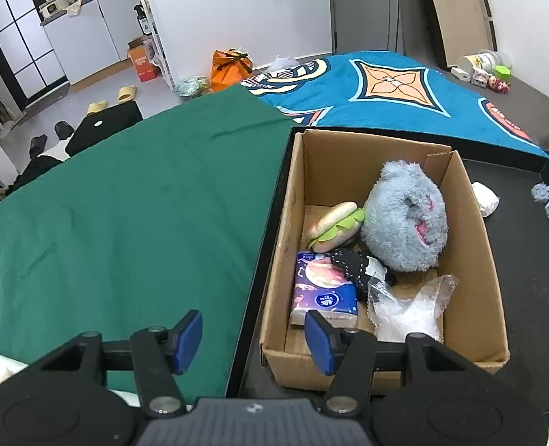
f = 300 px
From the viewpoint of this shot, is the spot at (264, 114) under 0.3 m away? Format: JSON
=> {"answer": false}
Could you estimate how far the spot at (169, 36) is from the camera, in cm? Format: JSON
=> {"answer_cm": 122.0}
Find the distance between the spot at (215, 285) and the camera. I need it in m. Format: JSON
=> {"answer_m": 0.300}
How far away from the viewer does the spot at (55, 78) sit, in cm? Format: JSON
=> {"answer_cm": 215.7}
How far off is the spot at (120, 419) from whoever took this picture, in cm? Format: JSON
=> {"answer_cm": 4.6}
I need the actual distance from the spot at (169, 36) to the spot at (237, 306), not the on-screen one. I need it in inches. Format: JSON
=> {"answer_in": 57.4}
